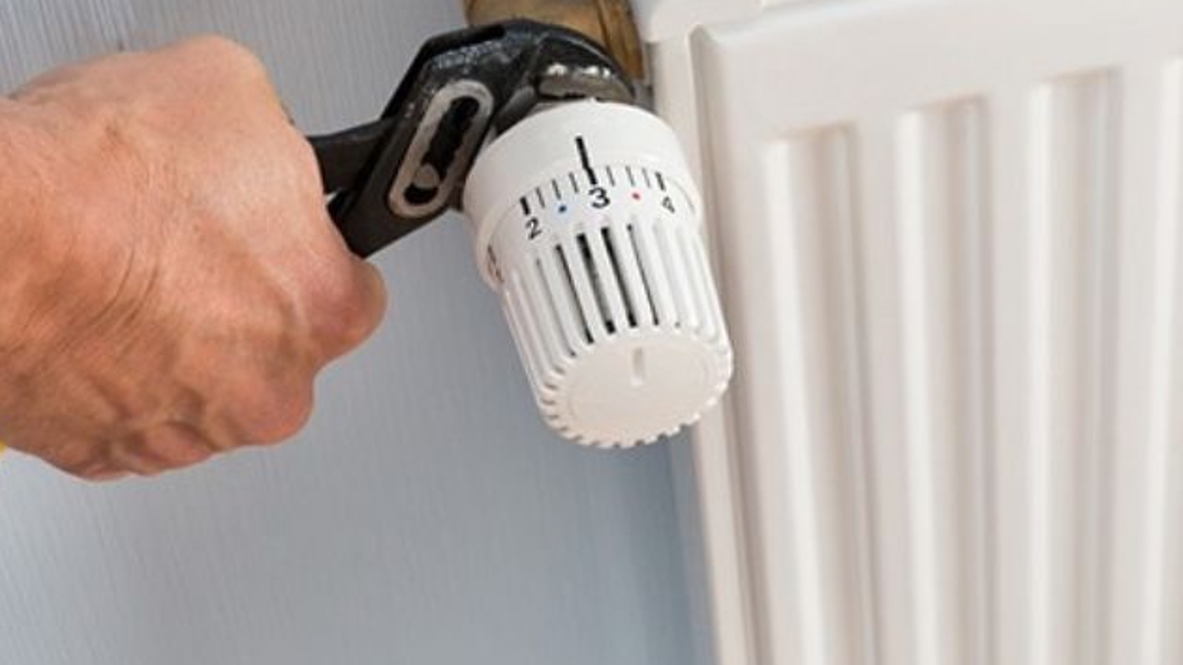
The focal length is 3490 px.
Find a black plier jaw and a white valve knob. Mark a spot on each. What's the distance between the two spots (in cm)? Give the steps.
Black plier jaw: at (453, 123), depth ≈ 76.9 cm
White valve knob: at (601, 271), depth ≈ 74.1 cm
Gap across the image ≈ 4.5 cm
Depth gap = 76.9 − 74.1 = 2.8 cm
Total distance = √(gap across the image² + depth gap²) = √(4.5² + 2.8²) = 5.3 cm
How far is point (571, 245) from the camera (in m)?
0.744
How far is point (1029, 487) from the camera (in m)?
0.869
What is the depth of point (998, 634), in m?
0.904
